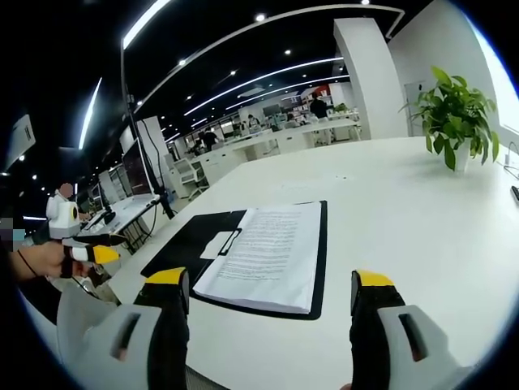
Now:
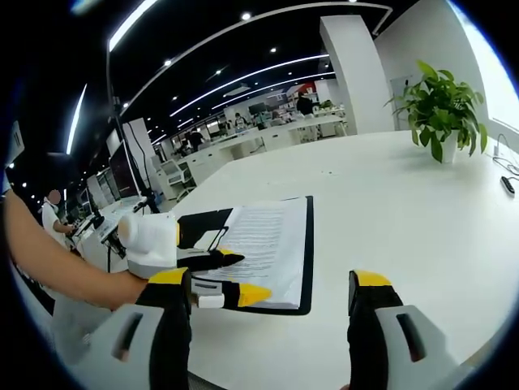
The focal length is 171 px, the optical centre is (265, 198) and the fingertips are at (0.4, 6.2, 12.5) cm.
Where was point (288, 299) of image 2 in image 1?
[299, 303]
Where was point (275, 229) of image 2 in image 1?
[288, 233]
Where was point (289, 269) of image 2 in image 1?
[302, 273]
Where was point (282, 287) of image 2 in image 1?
[294, 291]
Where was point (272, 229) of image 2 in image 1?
[285, 233]
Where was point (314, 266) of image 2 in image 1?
[326, 271]
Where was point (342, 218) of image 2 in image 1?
[355, 223]
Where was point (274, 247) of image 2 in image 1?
[287, 251]
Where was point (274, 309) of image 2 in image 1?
[285, 313]
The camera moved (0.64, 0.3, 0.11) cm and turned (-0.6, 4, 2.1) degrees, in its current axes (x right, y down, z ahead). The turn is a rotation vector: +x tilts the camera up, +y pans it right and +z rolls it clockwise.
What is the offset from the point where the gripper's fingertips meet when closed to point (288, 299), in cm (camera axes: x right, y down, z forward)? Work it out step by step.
Match in image 1: (299, 303)
Lens distortion: too large to triangulate
Depth: about 20.5 cm
Right of the camera: about 3.1 cm
Down from the camera: about 13.8 cm
From the fingertips = (right, down, depth) - fingertips = (3.1, 13.8, 20.5) - (0.4, 6.2, 12.5) = (2.7, 7.6, 8.0) cm
Would the fingertips close on that exact spot? no
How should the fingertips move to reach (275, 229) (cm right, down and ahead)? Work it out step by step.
Match in image 1: (288, 233)
Lens distortion: small
Corrected for the turn = (288, 233) rotated by (0.6, -4, -2.1) degrees = (277, 230)
Parallax in x = 277 - 275 = 2 px, too small to triangulate
Depth: about 36.2 cm
Right of the camera = (x - centre x) * depth / focal length = (275 - 265) * 36.2 / 171 = 2.1 cm
Down from the camera = (y - centre y) * depth / focal length = (229 - 198) * 36.2 / 171 = 6.6 cm
From the fingertips = (right, down, depth) - fingertips = (2.1, 6.6, 36.2) - (0.4, 6.2, 12.5) = (1.7, 0.4, 23.7) cm
Would the fingertips close on that exact spot? no
